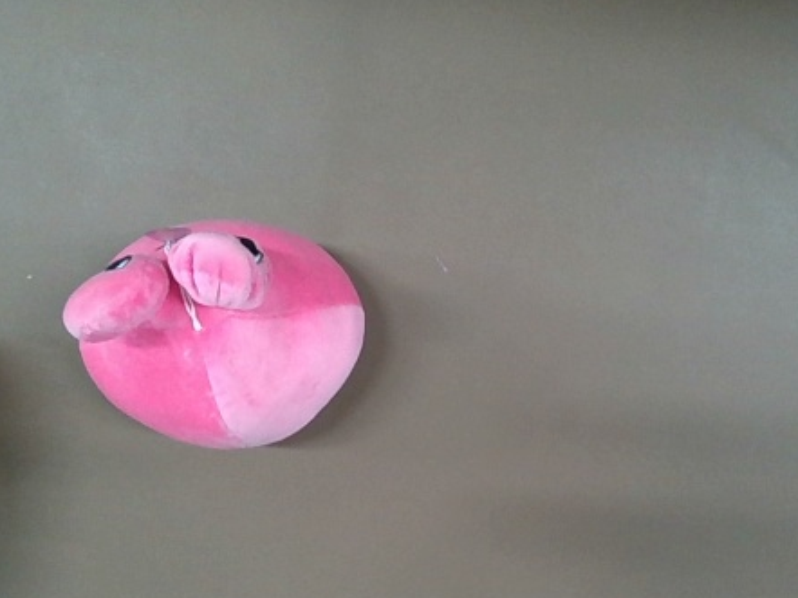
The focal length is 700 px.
Question: What would you say the width of the toy located at (221,327) is?
Answer: 16.9 cm

